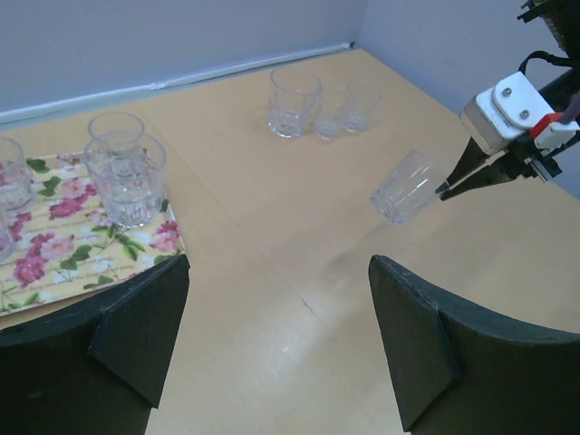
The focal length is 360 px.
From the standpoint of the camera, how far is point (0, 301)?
0.347 meters

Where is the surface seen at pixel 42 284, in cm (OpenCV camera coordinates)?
(-26.1, 6.4, 36.6)

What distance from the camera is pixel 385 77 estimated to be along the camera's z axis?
2.712 ft

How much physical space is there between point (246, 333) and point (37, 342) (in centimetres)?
33.5

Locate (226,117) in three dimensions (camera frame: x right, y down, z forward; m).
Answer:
(-0.114, -0.181, 0.608)

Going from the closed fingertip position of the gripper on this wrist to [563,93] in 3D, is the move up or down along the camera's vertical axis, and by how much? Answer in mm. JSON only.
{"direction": "up", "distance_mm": 120}

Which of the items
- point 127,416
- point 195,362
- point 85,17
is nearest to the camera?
point 127,416

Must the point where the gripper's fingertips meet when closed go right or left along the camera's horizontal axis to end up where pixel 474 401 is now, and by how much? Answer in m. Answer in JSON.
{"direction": "right", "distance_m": 0.041}

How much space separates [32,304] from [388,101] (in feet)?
2.327

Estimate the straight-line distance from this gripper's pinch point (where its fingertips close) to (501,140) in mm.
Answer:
193

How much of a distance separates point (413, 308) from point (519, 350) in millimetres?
46

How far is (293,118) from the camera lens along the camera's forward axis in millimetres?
585

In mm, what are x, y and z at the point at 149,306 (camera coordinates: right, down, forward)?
(-45, 26, 111)

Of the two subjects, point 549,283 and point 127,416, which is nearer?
point 127,416

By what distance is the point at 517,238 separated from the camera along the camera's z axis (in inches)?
22.57

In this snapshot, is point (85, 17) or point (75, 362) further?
point (85, 17)

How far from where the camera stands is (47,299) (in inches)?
14.08

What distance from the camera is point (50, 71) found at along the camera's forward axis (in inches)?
20.13

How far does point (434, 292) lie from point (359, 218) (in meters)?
0.432

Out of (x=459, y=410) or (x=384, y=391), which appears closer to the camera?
(x=459, y=410)

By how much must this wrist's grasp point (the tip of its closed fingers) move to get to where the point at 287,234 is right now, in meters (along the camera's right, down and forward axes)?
(-0.001, -0.001, 0.331)

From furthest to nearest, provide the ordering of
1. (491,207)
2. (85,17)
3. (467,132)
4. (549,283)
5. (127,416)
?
(467,132) → (491,207) → (549,283) → (85,17) → (127,416)

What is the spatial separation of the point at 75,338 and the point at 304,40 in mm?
856

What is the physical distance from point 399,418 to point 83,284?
360 millimetres

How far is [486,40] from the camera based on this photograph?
2.315ft

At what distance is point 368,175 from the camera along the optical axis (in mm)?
591

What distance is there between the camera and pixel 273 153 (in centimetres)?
57.5
